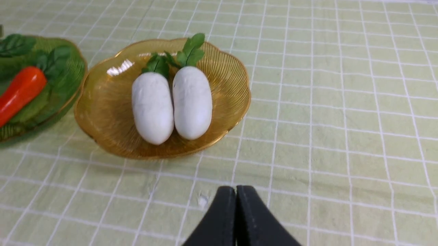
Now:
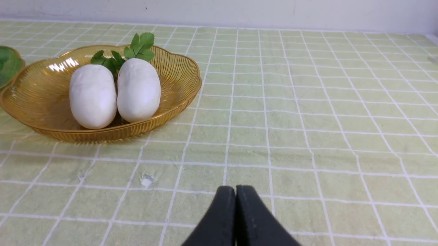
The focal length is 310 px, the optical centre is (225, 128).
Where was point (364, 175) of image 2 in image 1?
[395, 211]
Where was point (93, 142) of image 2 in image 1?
[157, 158]
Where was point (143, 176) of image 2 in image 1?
[199, 196]
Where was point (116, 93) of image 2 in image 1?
[173, 109]
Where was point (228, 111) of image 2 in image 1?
[274, 122]
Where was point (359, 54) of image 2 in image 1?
[421, 41]
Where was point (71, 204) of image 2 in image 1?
[144, 221]
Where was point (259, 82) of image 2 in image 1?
[308, 83]
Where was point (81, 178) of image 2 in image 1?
[150, 193]
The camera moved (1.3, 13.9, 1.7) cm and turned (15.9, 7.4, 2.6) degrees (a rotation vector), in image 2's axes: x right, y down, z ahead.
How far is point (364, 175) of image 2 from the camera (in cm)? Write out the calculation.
Same point in image 1: (395, 211)
Lens distortion: small
With the camera's turn undone = (395, 211) rotated by (-15.9, -7.4, -2.6) degrees = (368, 296)
Disparity in y = 296 - 175 = 121 px
Pixels from centre = 296 - 128 = 168 px
Depth = (focal length * move down - pixels from centre * move ahead) / disparity = (310 * 13.9 - 168 * 1.7) / 121 = (4309 - 285.6) / 121 = 4023.4 / 121 = 33.3 cm
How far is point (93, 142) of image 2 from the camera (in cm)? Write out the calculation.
Same point in image 1: (157, 158)
Lens distortion: small
With the camera's turn undone = (157, 158) rotated by (-15.9, -7.4, -2.6) degrees = (110, 257)
Disparity in y = 257 - 142 = 115 px
Pixels from centre = 257 - 128 = 129 px
Depth = (focal length * move down - pixels from centre * move ahead) / disparity = (310 * 13.9 - 129 * 1.7) / 115 = (4309 - 219.3) / 115 = 4089.7 / 115 = 35.6 cm
